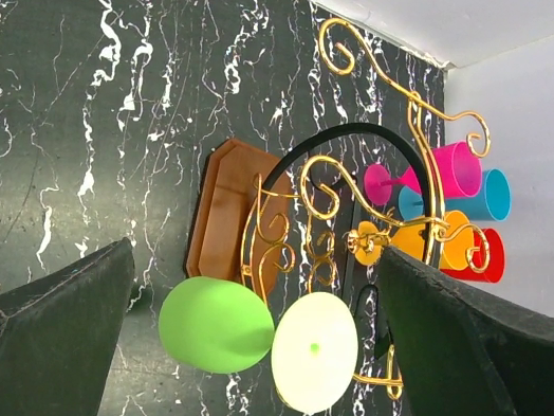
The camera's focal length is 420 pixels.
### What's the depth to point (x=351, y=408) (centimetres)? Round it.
66 centimetres

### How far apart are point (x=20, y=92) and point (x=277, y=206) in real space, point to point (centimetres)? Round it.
34 centimetres

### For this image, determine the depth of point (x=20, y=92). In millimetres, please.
413 millimetres

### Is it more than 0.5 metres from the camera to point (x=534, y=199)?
Yes

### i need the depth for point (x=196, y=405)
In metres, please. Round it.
0.50 metres

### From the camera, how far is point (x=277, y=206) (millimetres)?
592 millimetres

